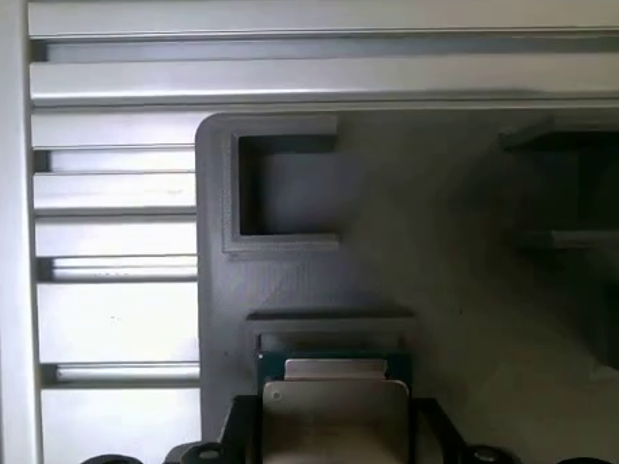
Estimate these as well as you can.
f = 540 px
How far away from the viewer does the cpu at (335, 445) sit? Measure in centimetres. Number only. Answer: 13.8
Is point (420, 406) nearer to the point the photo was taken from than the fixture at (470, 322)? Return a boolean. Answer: True
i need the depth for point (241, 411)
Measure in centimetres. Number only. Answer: 13.2
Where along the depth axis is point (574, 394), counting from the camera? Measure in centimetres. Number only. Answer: 18.9
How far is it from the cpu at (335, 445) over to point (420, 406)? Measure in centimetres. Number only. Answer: 2.5
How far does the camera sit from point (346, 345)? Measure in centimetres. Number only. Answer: 17.6
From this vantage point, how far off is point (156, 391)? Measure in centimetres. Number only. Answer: 19.2
